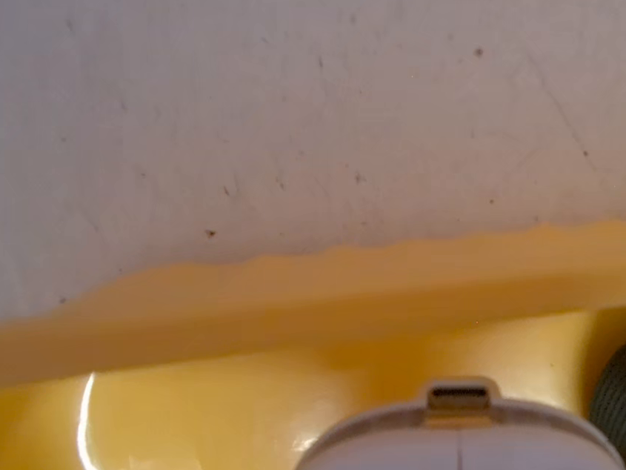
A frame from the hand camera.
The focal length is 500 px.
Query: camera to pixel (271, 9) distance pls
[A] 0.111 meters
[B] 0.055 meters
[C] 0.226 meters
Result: A
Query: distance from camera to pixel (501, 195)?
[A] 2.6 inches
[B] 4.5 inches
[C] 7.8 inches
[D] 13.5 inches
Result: B
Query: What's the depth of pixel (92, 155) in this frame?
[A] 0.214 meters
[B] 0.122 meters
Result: B
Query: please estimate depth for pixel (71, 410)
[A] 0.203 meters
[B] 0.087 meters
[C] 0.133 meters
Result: C
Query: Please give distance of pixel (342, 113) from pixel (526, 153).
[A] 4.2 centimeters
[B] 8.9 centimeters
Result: A
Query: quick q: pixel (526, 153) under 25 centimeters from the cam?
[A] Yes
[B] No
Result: A
